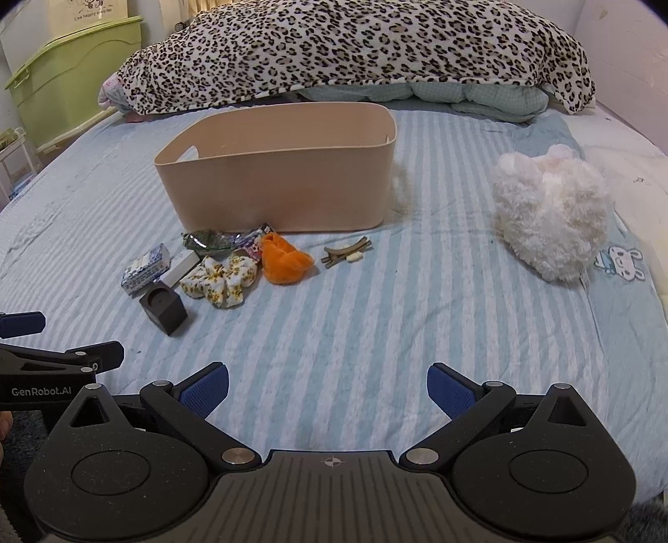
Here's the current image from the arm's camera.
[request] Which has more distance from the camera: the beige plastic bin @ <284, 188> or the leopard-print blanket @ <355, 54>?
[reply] The leopard-print blanket.
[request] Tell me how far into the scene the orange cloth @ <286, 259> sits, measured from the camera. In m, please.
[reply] 0.316 m.
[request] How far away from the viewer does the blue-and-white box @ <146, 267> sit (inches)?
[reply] 12.3 in.
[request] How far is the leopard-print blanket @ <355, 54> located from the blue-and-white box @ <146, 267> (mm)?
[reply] 676 mm.
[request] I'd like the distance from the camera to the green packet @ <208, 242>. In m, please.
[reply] 0.348 m.
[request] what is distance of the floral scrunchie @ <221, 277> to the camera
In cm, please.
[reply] 30.6 cm.
